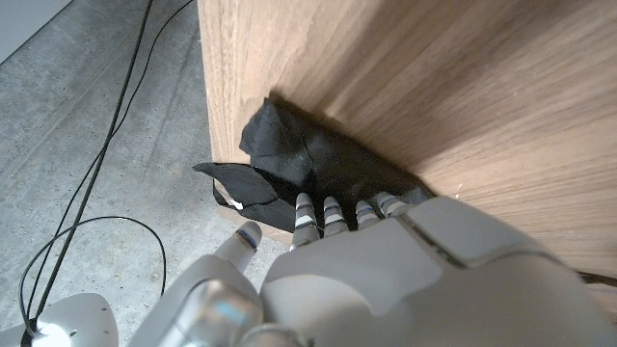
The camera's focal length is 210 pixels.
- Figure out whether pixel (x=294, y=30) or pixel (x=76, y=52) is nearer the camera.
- Pixel (x=294, y=30)
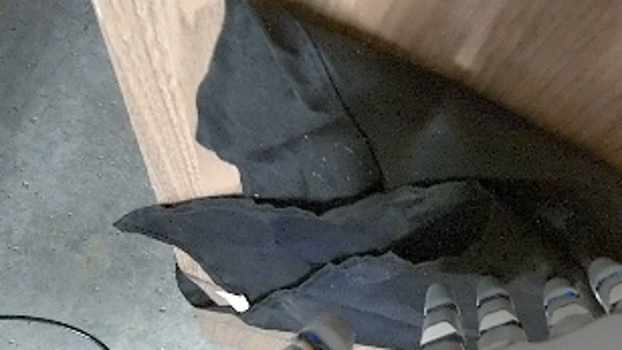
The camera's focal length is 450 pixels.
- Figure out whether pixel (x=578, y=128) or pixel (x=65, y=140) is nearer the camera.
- Pixel (x=578, y=128)
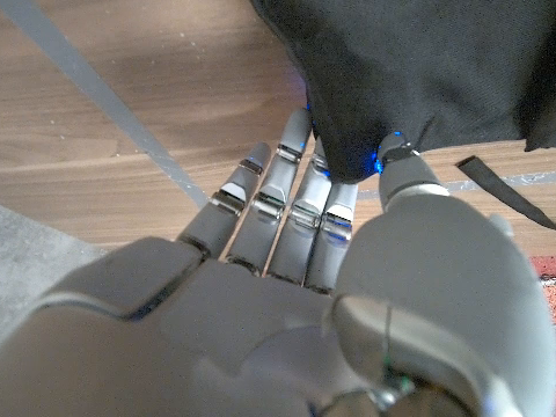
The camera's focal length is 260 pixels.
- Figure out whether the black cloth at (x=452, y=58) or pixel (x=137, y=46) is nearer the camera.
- The black cloth at (x=452, y=58)
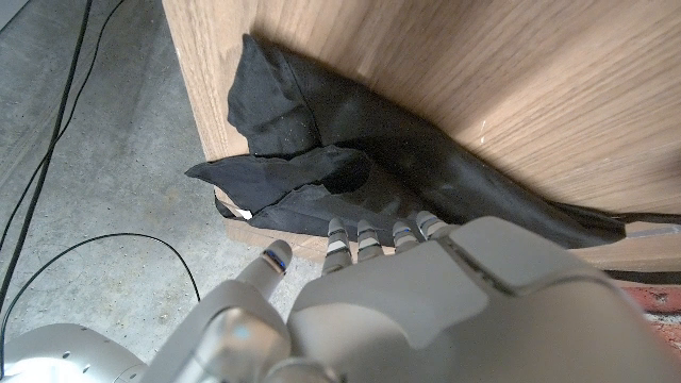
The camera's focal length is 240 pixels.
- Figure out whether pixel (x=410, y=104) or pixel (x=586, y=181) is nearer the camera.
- Pixel (x=410, y=104)
